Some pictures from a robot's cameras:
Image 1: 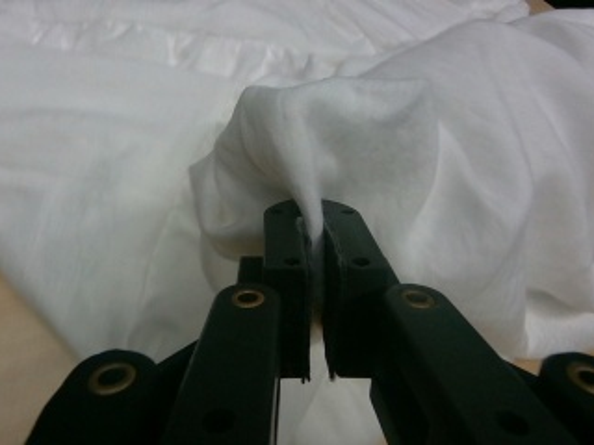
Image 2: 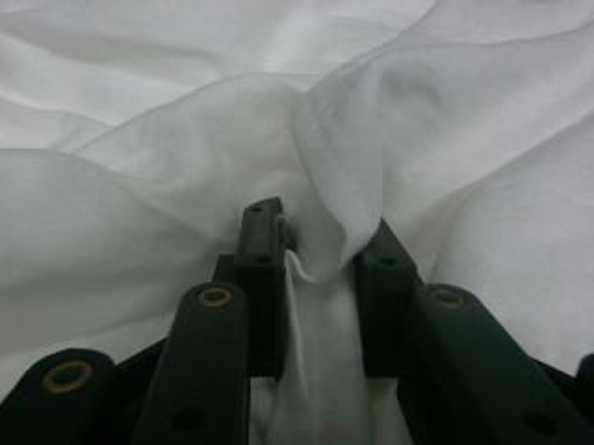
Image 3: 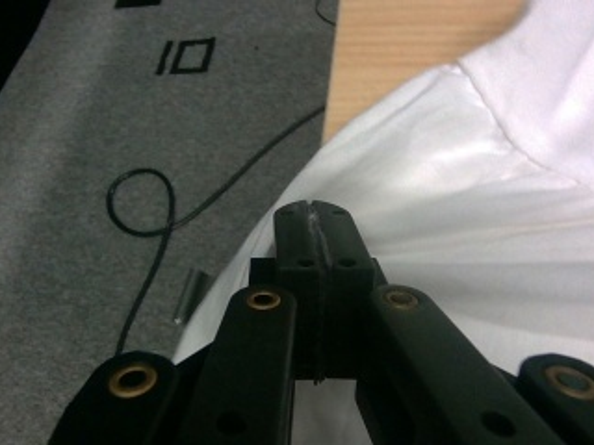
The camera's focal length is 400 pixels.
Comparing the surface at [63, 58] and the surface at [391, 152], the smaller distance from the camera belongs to the surface at [391, 152].
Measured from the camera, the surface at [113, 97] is 101.4 cm away.
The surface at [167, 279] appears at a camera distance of 78.8 cm.
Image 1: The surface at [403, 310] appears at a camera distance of 7.0 cm.
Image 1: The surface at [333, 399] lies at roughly 18.1 cm from the camera.
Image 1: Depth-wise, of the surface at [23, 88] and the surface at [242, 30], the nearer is the surface at [23, 88].
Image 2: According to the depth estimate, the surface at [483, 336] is 6.5 cm from the camera.
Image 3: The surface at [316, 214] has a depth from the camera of 10.7 cm.
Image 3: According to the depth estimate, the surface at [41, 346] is 76.8 cm from the camera.
